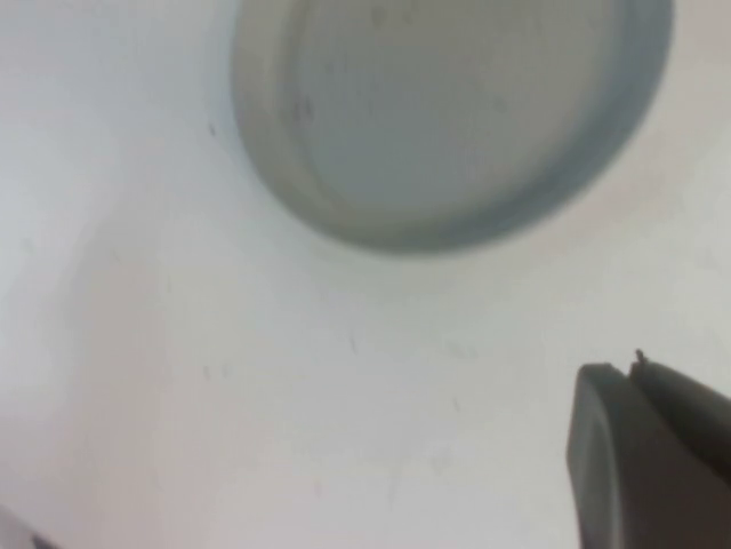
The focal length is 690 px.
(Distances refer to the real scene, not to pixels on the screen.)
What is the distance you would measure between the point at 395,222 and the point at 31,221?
0.226m

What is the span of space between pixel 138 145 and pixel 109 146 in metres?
0.021

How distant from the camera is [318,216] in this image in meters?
0.334

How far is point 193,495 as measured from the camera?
35.1 centimetres

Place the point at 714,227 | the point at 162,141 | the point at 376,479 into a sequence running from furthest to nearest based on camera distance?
1. the point at 162,141
2. the point at 376,479
3. the point at 714,227

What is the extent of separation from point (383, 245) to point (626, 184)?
10.6cm

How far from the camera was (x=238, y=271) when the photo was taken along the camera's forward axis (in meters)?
0.350

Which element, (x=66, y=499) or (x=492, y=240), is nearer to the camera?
(x=492, y=240)

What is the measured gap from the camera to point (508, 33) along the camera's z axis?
0.993ft

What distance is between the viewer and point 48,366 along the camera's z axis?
0.395 meters

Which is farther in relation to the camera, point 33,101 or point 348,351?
point 33,101

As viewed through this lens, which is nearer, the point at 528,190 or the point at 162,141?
the point at 528,190

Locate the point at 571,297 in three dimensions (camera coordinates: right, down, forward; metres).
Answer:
(0.089, 0.006, 0.285)

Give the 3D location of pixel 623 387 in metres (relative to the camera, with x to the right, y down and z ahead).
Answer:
(0.040, 0.016, 0.103)

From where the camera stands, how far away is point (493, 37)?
1.002 feet

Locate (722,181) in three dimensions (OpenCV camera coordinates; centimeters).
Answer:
(14.0, -3.9, 26.6)

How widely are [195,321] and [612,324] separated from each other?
0.202 metres

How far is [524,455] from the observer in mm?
288

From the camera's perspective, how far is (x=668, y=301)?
27.1 cm

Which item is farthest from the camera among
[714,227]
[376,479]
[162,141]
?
[162,141]

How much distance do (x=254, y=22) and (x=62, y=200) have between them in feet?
0.495

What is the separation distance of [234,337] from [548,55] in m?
0.197

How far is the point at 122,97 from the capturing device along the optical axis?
1.266 ft
